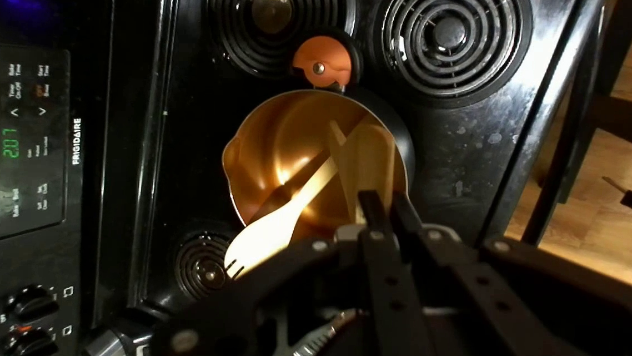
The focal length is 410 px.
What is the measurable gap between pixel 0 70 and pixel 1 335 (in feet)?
1.13

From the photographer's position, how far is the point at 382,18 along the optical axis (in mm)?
526

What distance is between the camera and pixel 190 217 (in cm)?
70.9

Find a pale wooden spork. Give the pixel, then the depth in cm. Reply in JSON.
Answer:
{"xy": [261, 238], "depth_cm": 51.4}

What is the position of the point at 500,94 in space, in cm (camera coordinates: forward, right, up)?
(51.2, 22.9, 10.4)

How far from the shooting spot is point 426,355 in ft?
0.24

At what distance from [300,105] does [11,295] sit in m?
0.46

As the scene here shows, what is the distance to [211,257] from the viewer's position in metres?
0.71

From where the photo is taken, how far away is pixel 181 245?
73.2 cm

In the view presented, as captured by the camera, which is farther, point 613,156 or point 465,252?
point 613,156

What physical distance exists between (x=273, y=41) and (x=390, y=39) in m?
0.16

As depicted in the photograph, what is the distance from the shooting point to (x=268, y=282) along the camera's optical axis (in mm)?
103

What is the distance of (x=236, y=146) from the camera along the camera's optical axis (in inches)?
20.29

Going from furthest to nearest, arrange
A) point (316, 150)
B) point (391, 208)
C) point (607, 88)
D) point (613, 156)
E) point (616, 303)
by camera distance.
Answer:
point (613, 156) > point (607, 88) > point (316, 150) > point (391, 208) > point (616, 303)

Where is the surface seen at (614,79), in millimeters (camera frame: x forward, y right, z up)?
(1173, 845, 278)

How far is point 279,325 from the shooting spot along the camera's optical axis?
4.14 inches

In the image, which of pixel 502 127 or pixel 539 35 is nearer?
pixel 539 35

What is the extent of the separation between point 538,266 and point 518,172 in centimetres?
45.7
